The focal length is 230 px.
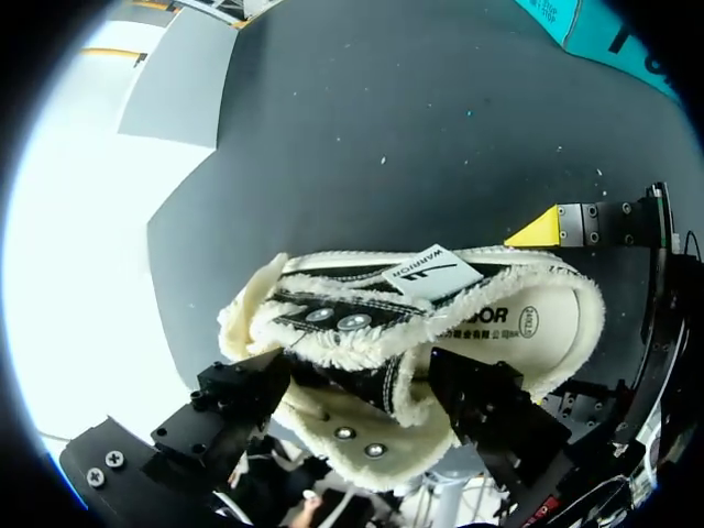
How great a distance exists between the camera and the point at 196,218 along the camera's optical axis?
0.247 meters

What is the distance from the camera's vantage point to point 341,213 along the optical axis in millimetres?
164

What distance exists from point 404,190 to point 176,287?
1.271ft

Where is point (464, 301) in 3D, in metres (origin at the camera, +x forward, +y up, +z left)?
(0.073, -0.010, -0.035)

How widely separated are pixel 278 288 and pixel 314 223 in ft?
0.214

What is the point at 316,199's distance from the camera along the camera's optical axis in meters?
0.170

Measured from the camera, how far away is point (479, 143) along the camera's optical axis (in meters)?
0.119

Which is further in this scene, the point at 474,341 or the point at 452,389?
the point at 474,341

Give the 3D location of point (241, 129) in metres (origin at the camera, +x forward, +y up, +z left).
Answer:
(0.196, 0.159, 0.134)

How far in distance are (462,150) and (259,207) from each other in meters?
0.177

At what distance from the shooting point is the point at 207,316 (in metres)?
0.265

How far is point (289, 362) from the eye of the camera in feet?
0.360

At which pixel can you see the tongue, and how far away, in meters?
[424,276], 0.099 meters

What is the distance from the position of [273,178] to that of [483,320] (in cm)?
19.6

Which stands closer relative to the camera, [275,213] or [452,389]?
[452,389]

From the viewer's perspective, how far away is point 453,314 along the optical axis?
0.234 ft

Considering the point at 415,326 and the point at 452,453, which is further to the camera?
the point at 452,453

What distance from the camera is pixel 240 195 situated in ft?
0.671
